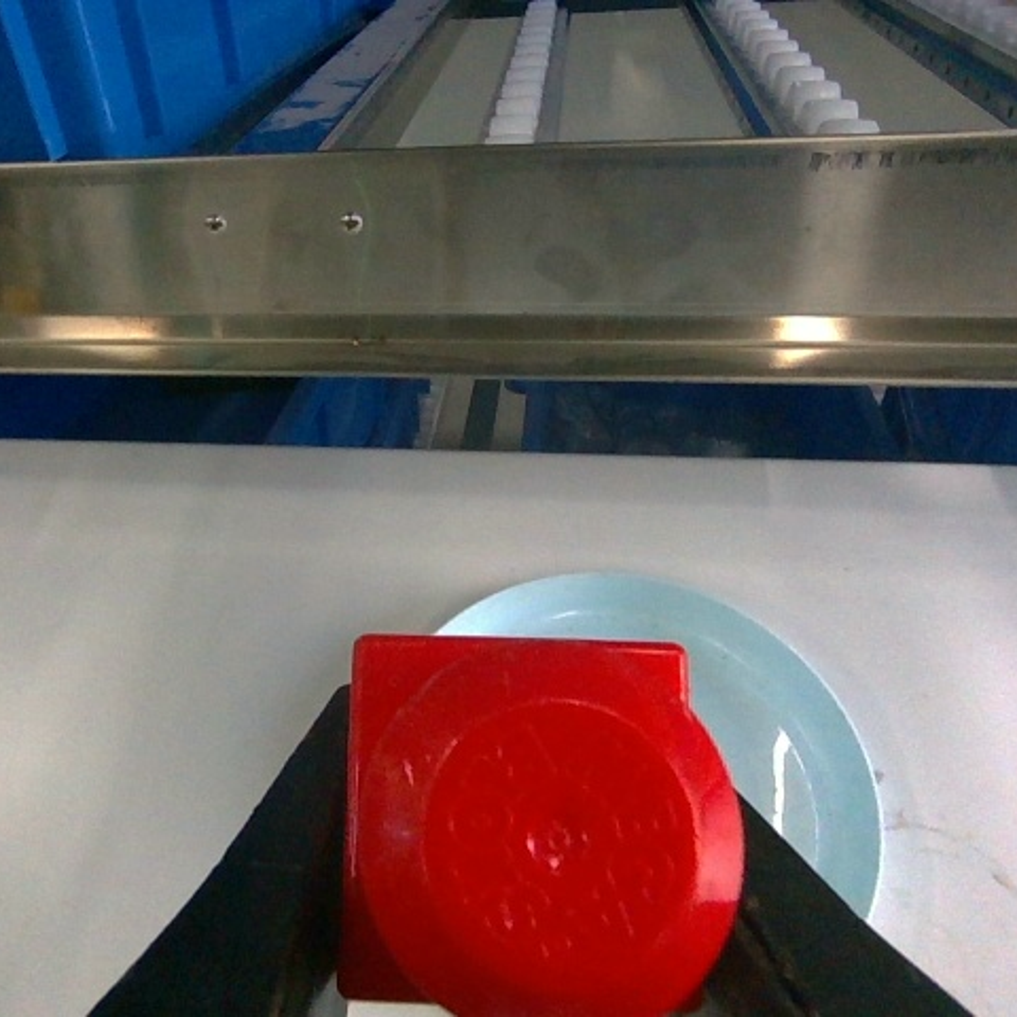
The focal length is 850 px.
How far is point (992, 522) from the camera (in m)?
0.397
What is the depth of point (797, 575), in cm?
38.5
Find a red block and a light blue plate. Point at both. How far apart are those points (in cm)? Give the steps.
Red block: at (545, 842), depth ≈ 6.3 cm
Light blue plate: at (789, 742), depth ≈ 32.7 cm
Difference across the image ≈ 15.0 cm
Depth difference = 32.7 - 6.3 = 26.4 cm
Distance = √(difference across the image² + depth difference²) = √(15.0² + 26.4²) = 30.4 cm
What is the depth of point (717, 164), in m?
0.292
